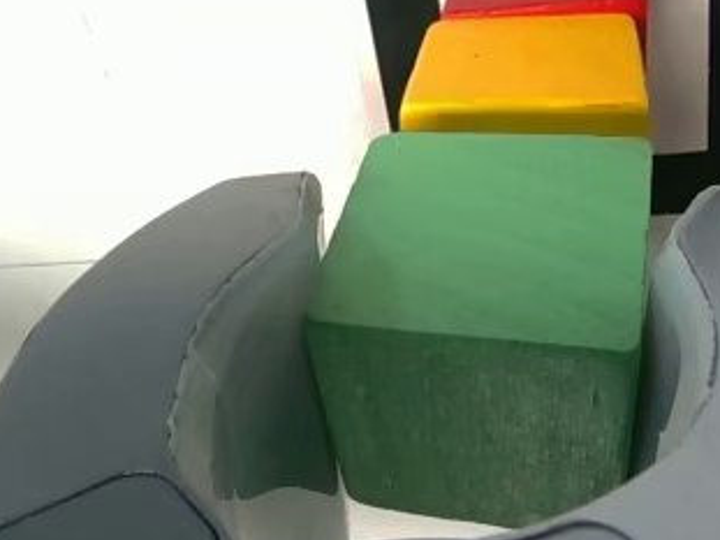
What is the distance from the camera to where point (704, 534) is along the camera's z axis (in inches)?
2.54

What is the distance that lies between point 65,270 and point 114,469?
0.23m

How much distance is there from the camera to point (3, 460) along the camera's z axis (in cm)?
8.0

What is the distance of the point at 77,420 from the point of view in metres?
0.08

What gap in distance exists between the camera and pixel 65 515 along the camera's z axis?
0.07 meters

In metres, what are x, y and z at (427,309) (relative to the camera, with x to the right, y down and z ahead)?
(0.008, 0.005, 0.111)

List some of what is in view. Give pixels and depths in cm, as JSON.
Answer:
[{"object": "small green wooden cube", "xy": [487, 314], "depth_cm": 10.8}]

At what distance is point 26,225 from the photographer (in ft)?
0.94

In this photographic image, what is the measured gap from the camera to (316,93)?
242 mm

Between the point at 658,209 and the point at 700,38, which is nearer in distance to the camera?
the point at 700,38

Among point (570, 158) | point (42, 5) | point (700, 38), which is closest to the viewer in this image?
point (570, 158)

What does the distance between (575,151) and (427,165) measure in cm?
2.1

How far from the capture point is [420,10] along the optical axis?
0.22 meters

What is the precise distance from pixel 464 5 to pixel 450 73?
1.24 inches

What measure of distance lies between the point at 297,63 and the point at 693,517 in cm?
19.1

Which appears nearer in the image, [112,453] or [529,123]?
[112,453]

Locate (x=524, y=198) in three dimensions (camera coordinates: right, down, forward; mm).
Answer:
(22, -10, 122)

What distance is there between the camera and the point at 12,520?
74 millimetres
